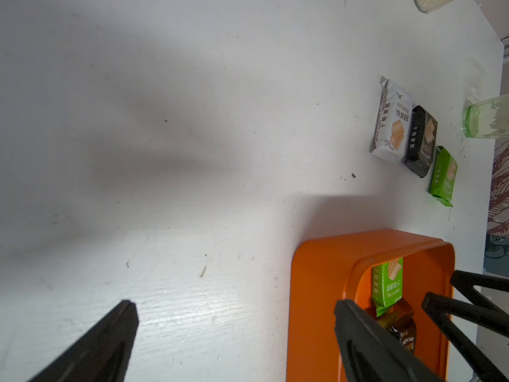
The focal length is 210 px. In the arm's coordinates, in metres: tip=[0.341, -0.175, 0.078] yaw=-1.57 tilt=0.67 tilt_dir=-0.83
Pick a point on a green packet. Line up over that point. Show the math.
Green packet: at (445, 167)
Spot straight below the gripper: (191, 260)
Gap right in the image ≈ 0.388 m
Gap up in the image ≈ 0.071 m
Image right, in the arm's axes = (cos(yaw), sin(yaw)) = (cos(-1.57), sin(-1.57)) = (0.001, -1.000)
Image up, in the arm's axes = (-sin(yaw), cos(yaw)) = (1.000, 0.001)
Move = gap right × image right + gap up × image up = 0.388 × (0.001, -1.000) + 0.071 × (1.000, 0.001) = (0.071, -0.388) m
Target = tip + move = (0.341, -0.175) + (0.071, -0.388) = (0.412, -0.563) m
Distance to move = √(0.071² + (-0.388)²) = 0.394 m
Lined up before the move (within 0.02 m)? 0.394 ≥ 0.02, so no
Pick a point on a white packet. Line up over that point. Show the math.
White packet: at (396, 102)
Spot straight below the gripper: (191, 260)
Gap right in the image ≈ 0.239 m
Gap up in the image ≈ 0.137 m
Image right, in the arm's axes = (cos(yaw), sin(yaw)) = (cos(-1.57), sin(-1.57)) = (0.001, -1.000)
Image up, in the arm's axes = (-sin(yaw), cos(yaw)) = (1.000, 0.001)
Move = gap right × image right + gap up × image up = 0.239 × (0.001, -1.000) + 0.137 × (1.000, 0.001) = (0.137, -0.239) m
Target = tip + move = (0.341, -0.175) + (0.137, -0.239) = (0.478, -0.414) m
Distance to move = √(0.137² + (-0.239)²) = 0.275 m
Lined up before the move (within 0.02 m)? 0.275 ≥ 0.02, so no
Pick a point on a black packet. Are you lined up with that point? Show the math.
Black packet: at (417, 161)
Spot straight below the gripper: (191, 260)
Gap right in the image ≈ 0.298 m
Gap up in the image ≈ 0.077 m
Image right, in the arm's axes = (cos(yaw), sin(yaw)) = (cos(-1.57), sin(-1.57)) = (0.001, -1.000)
Image up, in the arm's axes = (-sin(yaw), cos(yaw)) = (1.000, 0.001)
Move = gap right × image right + gap up × image up = 0.298 × (0.001, -1.000) + 0.077 × (1.000, 0.001) = (0.077, -0.298) m
Target = tip + move = (0.341, -0.175) + (0.077, -0.298) = (0.418, -0.473) m
Distance to move = √(0.077² + (-0.298)²) = 0.308 m
Lined up (within 0.02 m)? 0.308 ≥ 0.02, so no
